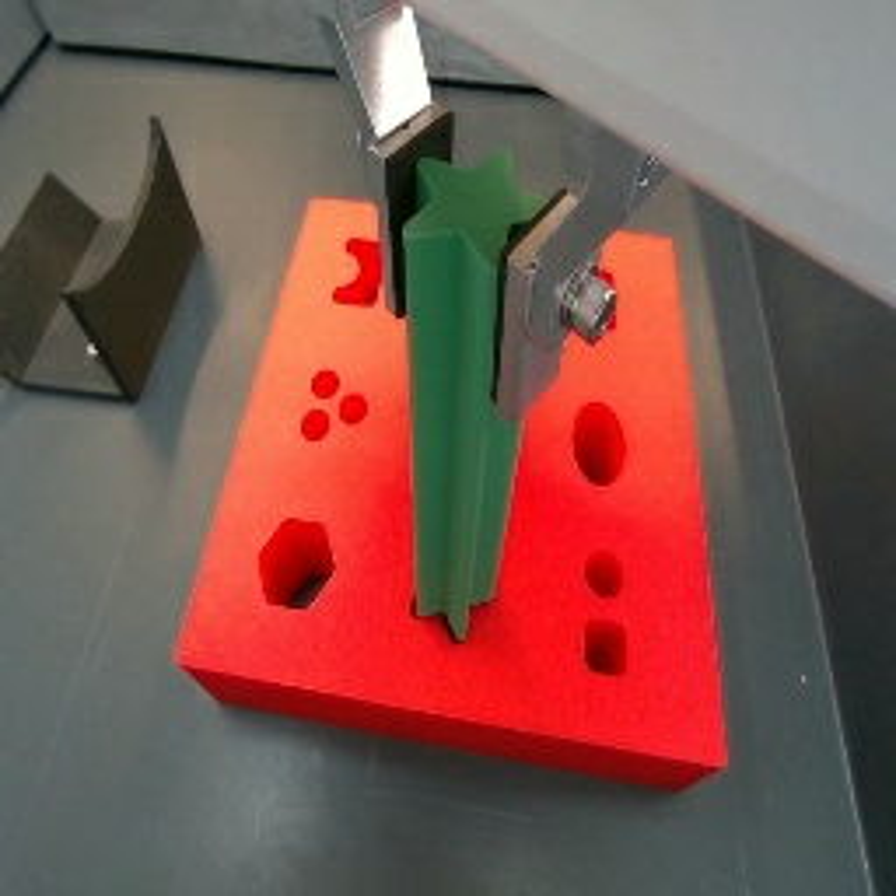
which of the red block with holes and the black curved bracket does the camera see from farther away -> the black curved bracket
